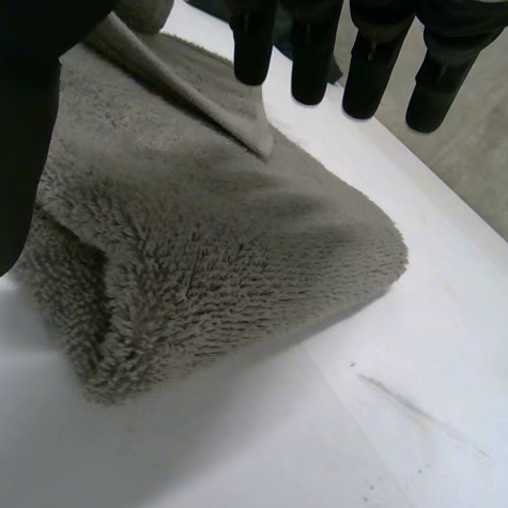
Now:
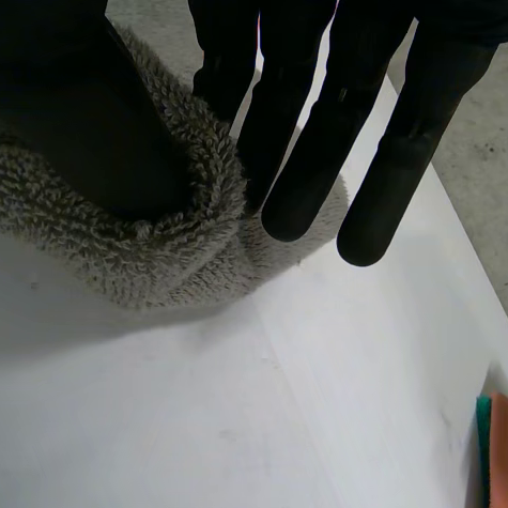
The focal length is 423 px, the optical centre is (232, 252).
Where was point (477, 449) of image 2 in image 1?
out of view
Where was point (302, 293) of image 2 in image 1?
[471, 484]
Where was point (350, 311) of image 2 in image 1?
out of view
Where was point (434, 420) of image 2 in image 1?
out of view
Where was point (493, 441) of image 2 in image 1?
out of view
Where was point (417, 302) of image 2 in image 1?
out of view
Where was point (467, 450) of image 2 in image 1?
out of view
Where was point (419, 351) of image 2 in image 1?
out of view
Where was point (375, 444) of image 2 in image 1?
out of view
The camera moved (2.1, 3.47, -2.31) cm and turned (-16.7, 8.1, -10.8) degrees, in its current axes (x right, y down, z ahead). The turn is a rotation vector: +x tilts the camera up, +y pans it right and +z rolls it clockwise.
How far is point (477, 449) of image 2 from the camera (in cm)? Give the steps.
In image 1: out of view, so can't triangulate
Estimated depth: about 33.5 cm
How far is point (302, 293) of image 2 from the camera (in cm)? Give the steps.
In image 1: (471, 484)
Lens distortion: small
Without the rotation = (471, 484) rotated by (16.7, -8.1, 10.8) degrees = (348, 362)
Parallax in y = 362 - 293 = 69 px
Pixels from centre = 362 - 252 = 110 px
Depth = (focal length * move down - pixels from centre * move ahead) / parallax = (423 * 3.47 - 110 * (-2.31)) / 69 = (1467.81 - (-254.1)) / 69 = 1721.91 / 69 = 25.0 cm
